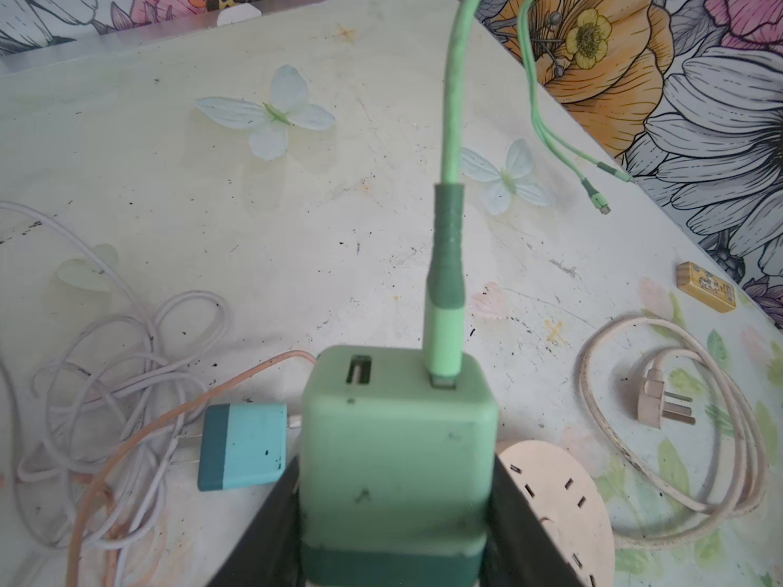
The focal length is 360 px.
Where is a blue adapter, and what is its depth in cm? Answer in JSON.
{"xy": [240, 445], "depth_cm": 19.8}
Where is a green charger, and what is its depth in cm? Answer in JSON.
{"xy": [395, 449], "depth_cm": 7.0}
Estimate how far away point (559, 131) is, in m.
0.445
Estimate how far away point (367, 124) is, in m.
0.359
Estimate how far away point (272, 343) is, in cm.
25.1
